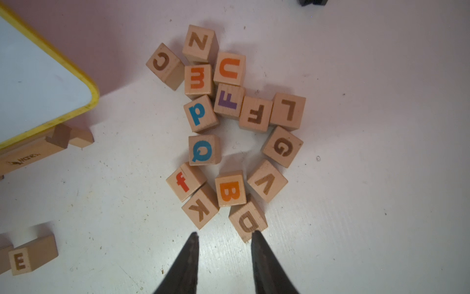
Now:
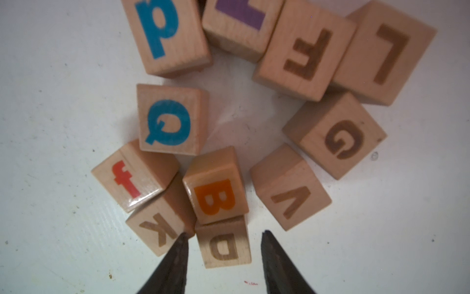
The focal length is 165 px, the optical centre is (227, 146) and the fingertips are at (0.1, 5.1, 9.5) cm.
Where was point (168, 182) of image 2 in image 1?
[203, 182]
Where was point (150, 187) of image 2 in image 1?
[194, 185]
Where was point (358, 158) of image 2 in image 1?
[293, 154]
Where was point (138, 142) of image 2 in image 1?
[188, 162]
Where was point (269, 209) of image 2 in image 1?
[255, 189]
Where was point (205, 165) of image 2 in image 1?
[221, 172]
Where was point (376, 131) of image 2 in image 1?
[297, 140]
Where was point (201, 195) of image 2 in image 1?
[222, 188]
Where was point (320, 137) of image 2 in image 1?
[271, 147]
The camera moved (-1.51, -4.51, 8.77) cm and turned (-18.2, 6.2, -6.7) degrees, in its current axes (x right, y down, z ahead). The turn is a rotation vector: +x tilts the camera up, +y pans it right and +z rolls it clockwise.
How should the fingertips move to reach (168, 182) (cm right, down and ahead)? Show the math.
Same point in image 1: (203, 182)
Lens distortion: small
Without the rotation = (203, 182) rotated by (18.2, -6.2, 6.7) degrees = (184, 125)
Parallax in y = 125 - 182 = -57 px
Pixels from centre = 125 - 146 = -21 px
Depth = (focal length × move down - pixels from centre × move ahead) / parallax = (165 × (-4.51) - (-21) × 8.77) / (-57) = (-744.15 - (-184.17)) / (-57) = -559.98 / (-57) = 9.8 cm
Right of the camera ≈ -3.6 cm
Down from the camera ≈ 2.0 cm
From the fingertips = (right, down, depth) - fingertips = (-3.6, 2.0, 9.8) - (0.1, 5.1, 9.5) = (-3.7, -3.1, 0.3) cm
If I closed now, would that point be between the fingertips? no
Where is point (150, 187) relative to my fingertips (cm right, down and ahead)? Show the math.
Same point in image 1: (194, 185)
Lens distortion: small
Without the rotation = (194, 185) rotated by (18.2, -6.2, 6.7) degrees = (174, 127)
Parallax in y = 127 - 187 = -60 px
Pixels from centre = 127 - 146 = -19 px
Depth = (focal length × move down - pixels from centre × move ahead) / parallax = (165 × (-4.51) - (-19) × 8.77) / (-60) = (-744.15 - (-166.63)) / (-60) = -577.52 / (-60) = 9.6 cm
Right of the camera ≈ -4.5 cm
Down from the camera ≈ 2.2 cm
From the fingertips = (right, down, depth) - fingertips = (-4.5, 2.2, 9.6) - (0.1, 5.1, 9.5) = (-4.6, -2.9, 0.1) cm
If I closed now, would that point be between the fingertips? no
